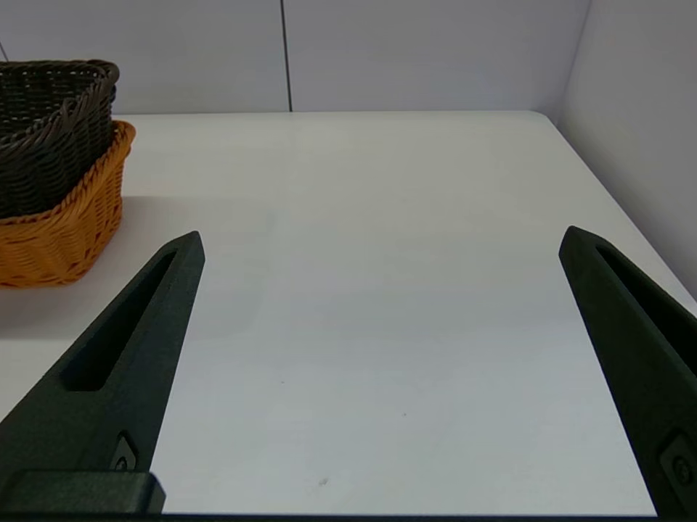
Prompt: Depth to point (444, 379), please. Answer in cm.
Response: 32.8

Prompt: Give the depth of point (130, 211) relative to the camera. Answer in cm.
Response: 50.9

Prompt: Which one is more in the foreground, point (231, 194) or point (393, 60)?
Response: point (231, 194)

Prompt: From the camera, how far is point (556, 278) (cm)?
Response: 41.1

